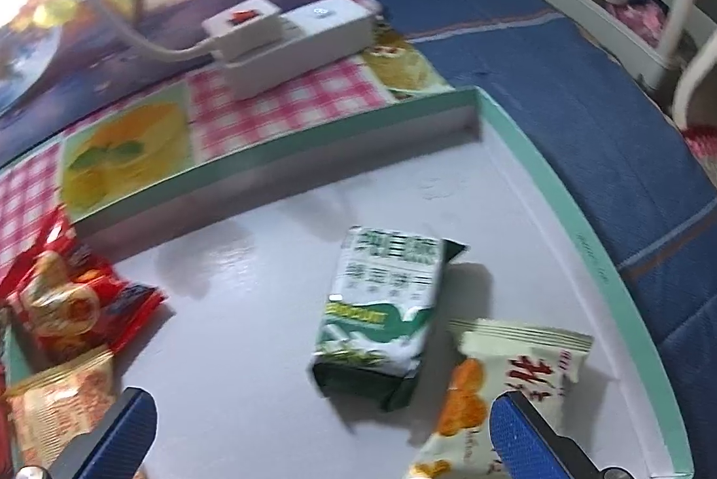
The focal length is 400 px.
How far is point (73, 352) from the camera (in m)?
0.176
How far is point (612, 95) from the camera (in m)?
0.229
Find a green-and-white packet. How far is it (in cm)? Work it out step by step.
Position in the image: (381, 315)
Edge pixels: (358, 395), (407, 232)
Size in the image = √((407 − 358)² + (395 − 232)²) = 170 px
True size ≈ 7.1 cm
Distance = focal length × true size / size in the image = 400 × 7.1 / 170 = 16.7 cm
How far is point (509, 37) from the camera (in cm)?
26.7
